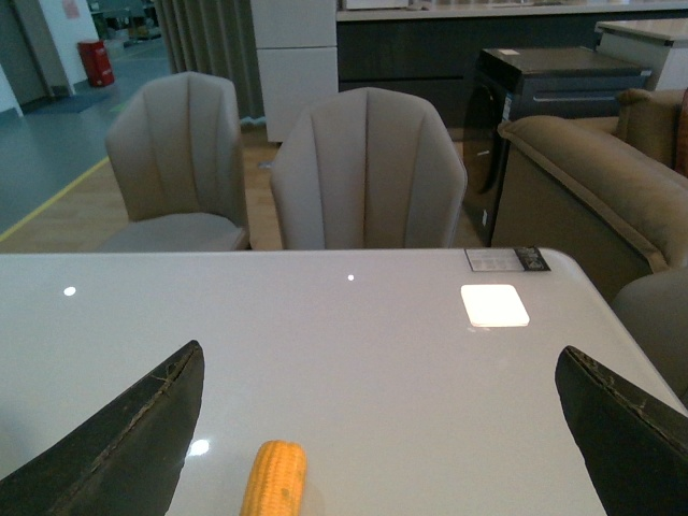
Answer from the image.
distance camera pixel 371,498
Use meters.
Depth: 0.409 meters.
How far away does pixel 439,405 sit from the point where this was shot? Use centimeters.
Close to 51.3 centimeters.
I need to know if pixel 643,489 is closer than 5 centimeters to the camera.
No
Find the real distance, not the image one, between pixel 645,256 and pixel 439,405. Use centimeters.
Roughly 78.6 centimeters in a straight line.
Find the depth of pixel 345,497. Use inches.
It's about 16.0 inches away.
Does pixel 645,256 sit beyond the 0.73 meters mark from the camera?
Yes
